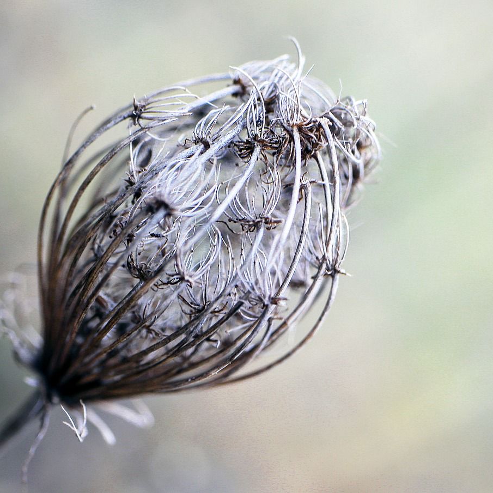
- What's the distance to the seed pod located at (195,233) from the camera position? Report lengths in millimetres. Reply in plain English.
- The seed pod located at (195,233) sits about 64 mm away.
- What's the distance to the surface at (332,261) from the camera position? Report lengths in millimetres. Reply in plain English.
- The surface at (332,261) sits about 62 mm away.
- What's the distance to the surface at (273,75) from the camera position? Report lengths in millimetres. Reply in plain English.
- The surface at (273,75) sits about 65 mm away.
